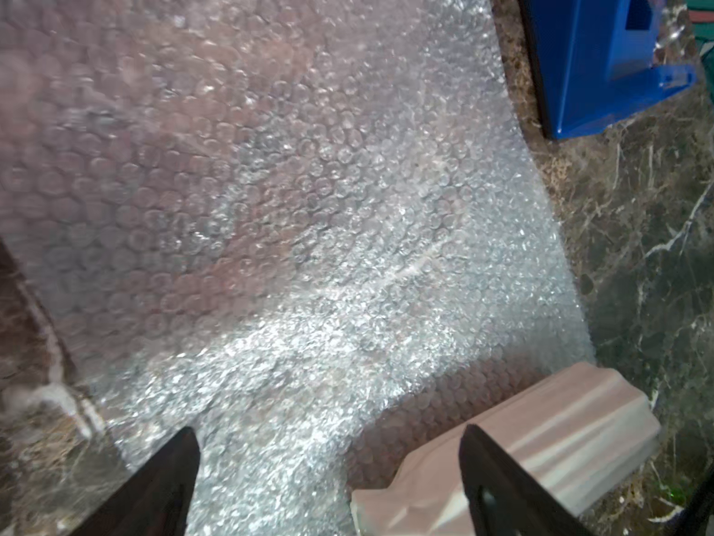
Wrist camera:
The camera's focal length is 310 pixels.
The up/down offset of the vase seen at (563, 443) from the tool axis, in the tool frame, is 7 cm down.
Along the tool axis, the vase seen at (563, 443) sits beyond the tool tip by 5 cm.
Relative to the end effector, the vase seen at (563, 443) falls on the right.
